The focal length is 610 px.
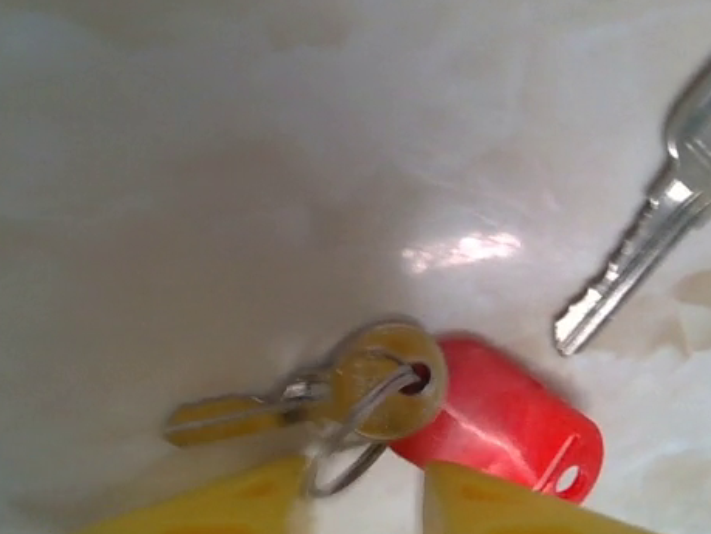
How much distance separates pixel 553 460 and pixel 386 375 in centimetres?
4.0

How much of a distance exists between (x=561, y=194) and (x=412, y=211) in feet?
0.074

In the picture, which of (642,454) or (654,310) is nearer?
(654,310)

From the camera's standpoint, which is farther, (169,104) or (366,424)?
(366,424)

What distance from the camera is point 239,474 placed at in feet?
0.274

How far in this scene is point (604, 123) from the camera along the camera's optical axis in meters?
0.081

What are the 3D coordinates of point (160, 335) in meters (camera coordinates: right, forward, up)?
(-0.024, 0.076, -0.008)

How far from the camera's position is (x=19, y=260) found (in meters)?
0.065

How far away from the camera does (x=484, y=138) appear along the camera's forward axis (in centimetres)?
7.6

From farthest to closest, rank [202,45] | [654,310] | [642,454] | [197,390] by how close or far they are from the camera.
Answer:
[642,454]
[654,310]
[197,390]
[202,45]

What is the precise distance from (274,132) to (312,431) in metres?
0.046

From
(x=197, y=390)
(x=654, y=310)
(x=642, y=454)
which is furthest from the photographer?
(x=642, y=454)

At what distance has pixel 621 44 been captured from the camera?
2.99 inches

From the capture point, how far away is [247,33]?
6.1cm

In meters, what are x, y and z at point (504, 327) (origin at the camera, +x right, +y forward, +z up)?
(0.023, 0.094, -0.009)

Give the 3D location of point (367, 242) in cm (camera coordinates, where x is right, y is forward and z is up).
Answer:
(0.2, 7.8, 0.3)

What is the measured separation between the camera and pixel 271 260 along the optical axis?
75mm

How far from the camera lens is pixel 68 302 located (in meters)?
0.070

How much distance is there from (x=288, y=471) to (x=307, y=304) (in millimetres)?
24

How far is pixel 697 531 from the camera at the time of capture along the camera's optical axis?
0.508 feet

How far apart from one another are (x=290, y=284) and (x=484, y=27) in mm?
38
